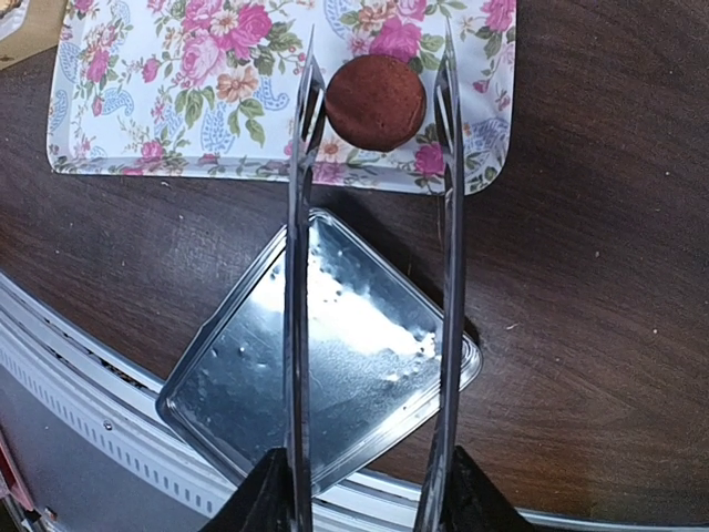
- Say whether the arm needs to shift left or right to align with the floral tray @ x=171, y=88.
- With the gripper as reference, the floral tray @ x=171, y=88 sits to the left.
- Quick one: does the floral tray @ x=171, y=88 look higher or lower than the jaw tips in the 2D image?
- In the 2D image, the floral tray @ x=171, y=88 appears higher than the jaw tips.
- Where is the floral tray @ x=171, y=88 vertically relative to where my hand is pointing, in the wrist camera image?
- To bring the jaws onto the floral tray @ x=171, y=88 vertically in the wrist view, the gripper should travel 0.107 m up.
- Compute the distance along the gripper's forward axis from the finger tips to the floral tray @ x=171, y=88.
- The remaining forward travel before the fingers are even with the floral tray @ x=171, y=88 is 0.145 m.
